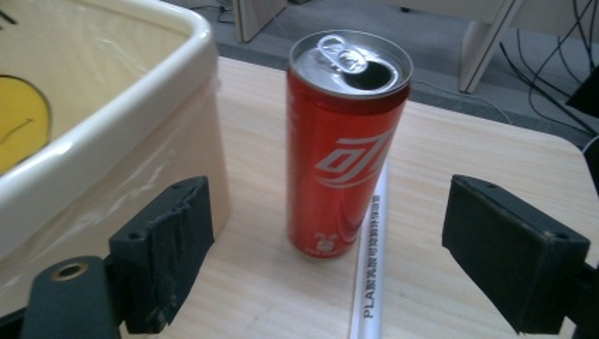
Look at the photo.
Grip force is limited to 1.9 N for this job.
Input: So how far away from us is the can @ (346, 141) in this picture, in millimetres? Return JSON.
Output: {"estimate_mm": 136}
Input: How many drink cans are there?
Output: There is one drink can.
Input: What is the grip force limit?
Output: 1.9 N
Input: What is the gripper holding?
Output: The gripper isn't holding anything; its jaws are open.
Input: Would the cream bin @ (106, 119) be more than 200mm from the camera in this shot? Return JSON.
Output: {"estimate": false}
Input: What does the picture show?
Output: An opened red drink can stands on a light wooden table beside a cream bin and a thin white stick with printed text, with open black gripper jaws in front.
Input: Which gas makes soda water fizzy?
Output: Carbon dioxide makes soda water fizzy.
